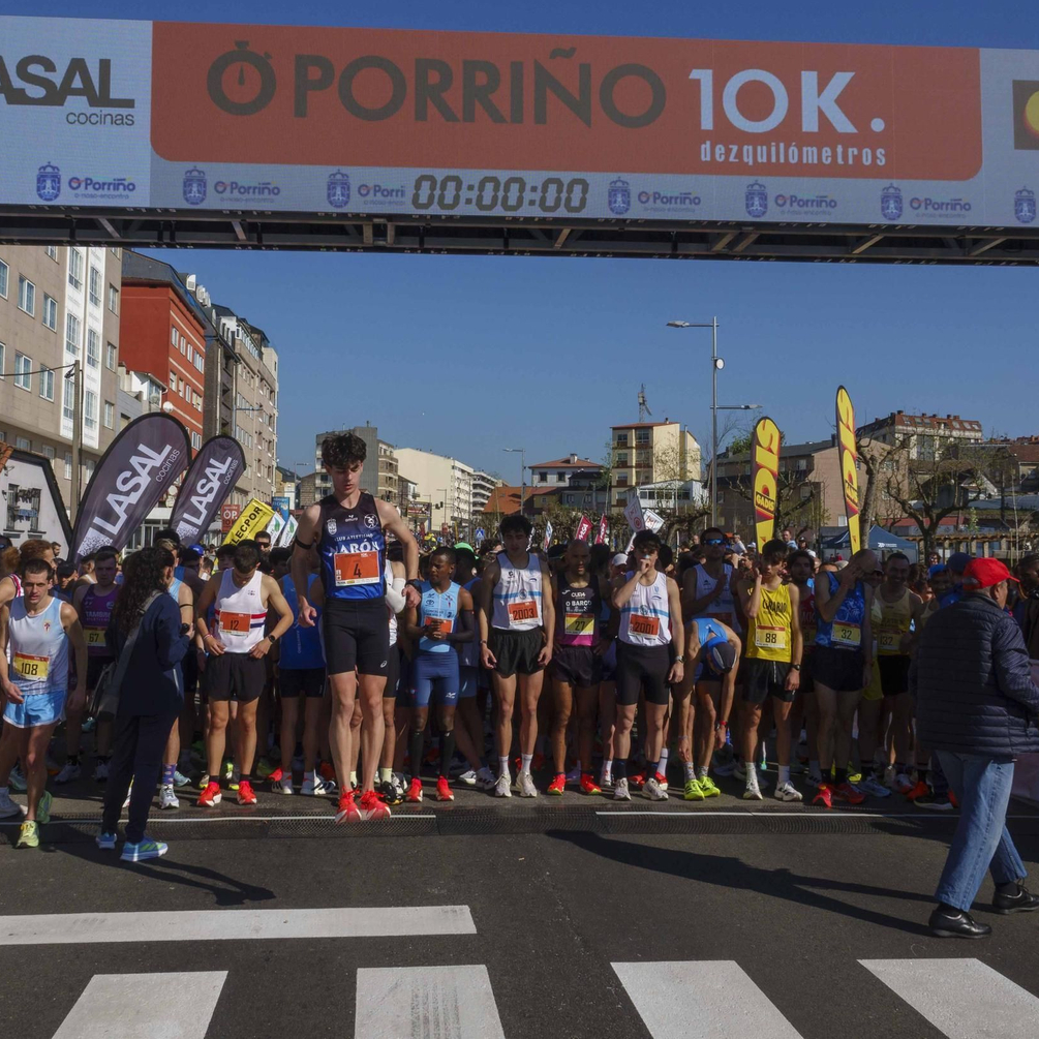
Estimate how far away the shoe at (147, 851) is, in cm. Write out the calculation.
Opposite edges: (120, 855), (167, 846)
True span across the line of sight ~ 26.0 cm
Span in pixels = sqrt((167 - 120)**2 + (855 - 846)**2) = 48 px
Focal length ~ 1100 px
Distance = focal length * true span / span in pixels = 1100 * 26.0 / 48 = 595.8 cm
